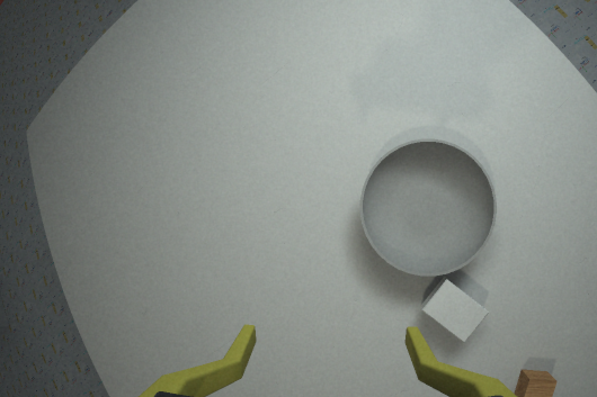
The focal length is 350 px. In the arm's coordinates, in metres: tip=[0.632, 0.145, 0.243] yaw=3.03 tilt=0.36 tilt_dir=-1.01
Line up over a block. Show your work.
Block: pixel (454, 309)
Spot straight below the gripper: (383, 281)
Offset right in the picture ~ 0.080 m
Offset up in the picture ~ -0.027 m
Picture right, in the arm's axes = (cos(yaw), sin(yaw)) = (cos(3.03), sin(3.03)) = (-0.994, 0.111)
Picture up, in the arm's axes = (-sin(yaw), cos(yaw)) = (-0.111, -0.994)
Move = offset right * picture right + offset up * picture up = 0.080 * (-0.994, 0.111) + (-0.027) * (-0.111, -0.994) = (-0.077, 0.036) m
Goal = tip + move = (0.632, 0.145) + (-0.077, 0.036) = (0.555, 0.181) m
Length of the move = sqrt((-0.077)**2 + 0.036**2) = 0.085 m
Lined up before the move (within 0.02 m)? 0.085 >= 0.02, so no
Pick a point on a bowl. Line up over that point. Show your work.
Bowl: pixel (428, 207)
Spot straight below the gripper: (383, 281)
Offset right in the picture ~ 0.053 m
Offset up in the picture ~ 0.085 m
Picture right, in the arm's axes = (cos(yaw), sin(yaw)) = (cos(3.03), sin(3.03)) = (-0.994, 0.111)
Picture up, in the arm's axes = (-sin(yaw), cos(yaw)) = (-0.111, -0.994)
Move = offset right * picture right + offset up * picture up = 0.053 * (-0.994, 0.111) + 0.085 * (-0.111, -0.994) = (-0.062, -0.079) m
Goal = tip + move = (0.632, 0.145) + (-0.062, -0.079) = (0.570, 0.066) m
Length of the move = sqrt((-0.062)**2 + (-0.079)**2) = 0.100 m
Lined up before the move (within 0.02 m)? 0.100 >= 0.02, so no
